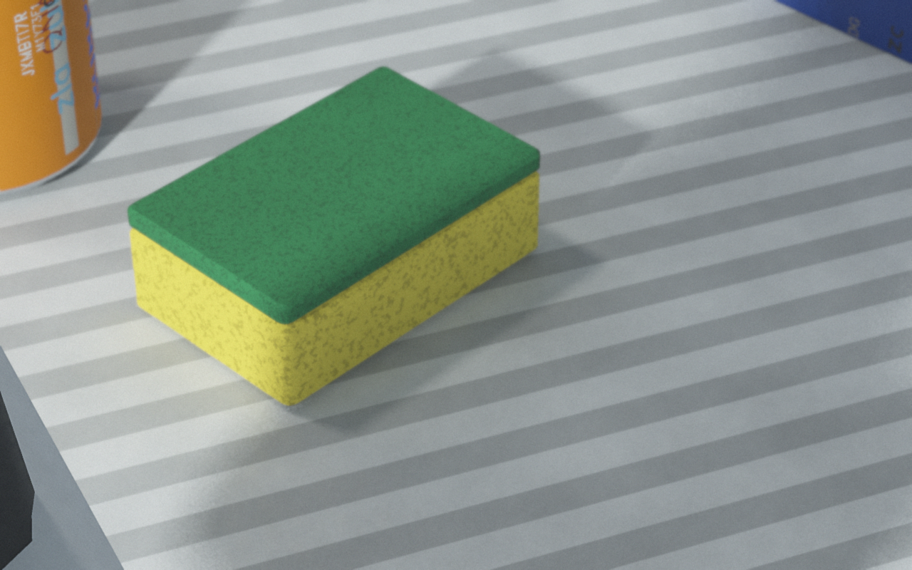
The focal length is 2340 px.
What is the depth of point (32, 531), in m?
0.321
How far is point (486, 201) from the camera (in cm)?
57.6
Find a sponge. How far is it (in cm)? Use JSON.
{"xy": [334, 231], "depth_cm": 55.9}
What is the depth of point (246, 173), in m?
0.577
